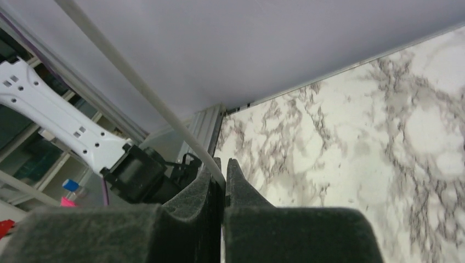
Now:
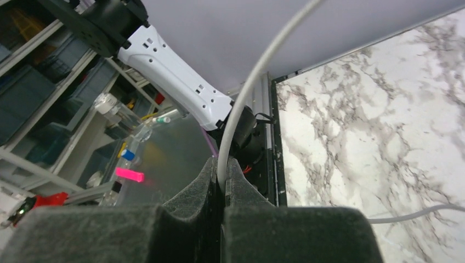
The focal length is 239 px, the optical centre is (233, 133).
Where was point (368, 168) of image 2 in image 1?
hidden
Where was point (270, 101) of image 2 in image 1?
[214, 136]
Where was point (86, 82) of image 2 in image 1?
hidden
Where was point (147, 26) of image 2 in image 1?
[12, 62]
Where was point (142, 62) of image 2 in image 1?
[3, 102]
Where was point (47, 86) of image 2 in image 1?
hidden
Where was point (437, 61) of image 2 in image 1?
[383, 105]
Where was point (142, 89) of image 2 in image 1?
hidden
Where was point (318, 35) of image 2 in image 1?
[267, 66]
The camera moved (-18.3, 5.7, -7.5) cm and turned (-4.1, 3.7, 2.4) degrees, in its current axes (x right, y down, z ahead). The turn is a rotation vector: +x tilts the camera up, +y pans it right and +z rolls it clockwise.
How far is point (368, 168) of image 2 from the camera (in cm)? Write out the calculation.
Match in image 1: hidden, so can't triangulate
Depth by eye ≈ 39.2 cm
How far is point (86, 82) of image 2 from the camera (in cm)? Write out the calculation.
Match in image 1: hidden, so can't triangulate
Depth by eye ≈ 209.4 cm
